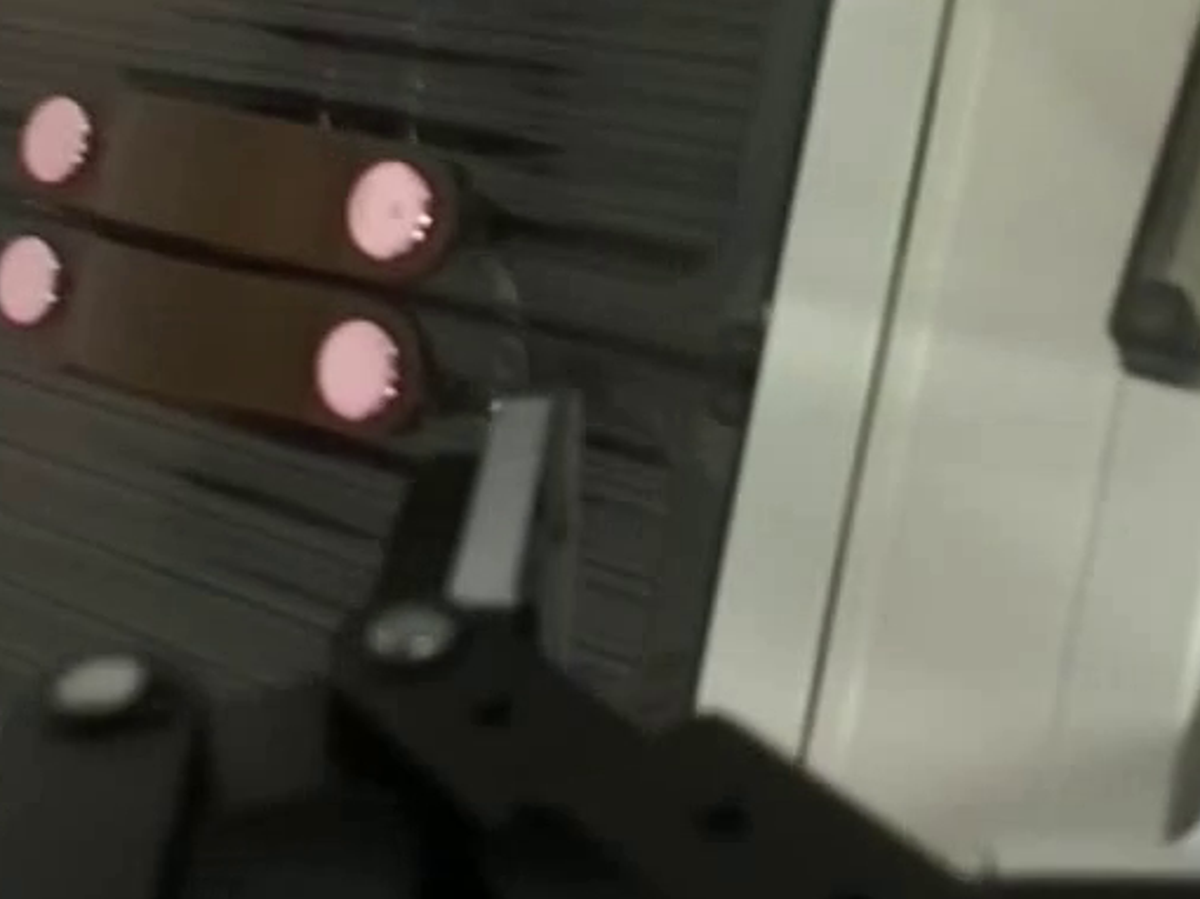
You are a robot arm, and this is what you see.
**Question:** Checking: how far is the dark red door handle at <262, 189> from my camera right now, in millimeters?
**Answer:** The camera is 280 mm from the dark red door handle at <262, 189>.

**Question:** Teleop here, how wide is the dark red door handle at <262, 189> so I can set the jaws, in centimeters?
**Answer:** About 2.3 cm across.

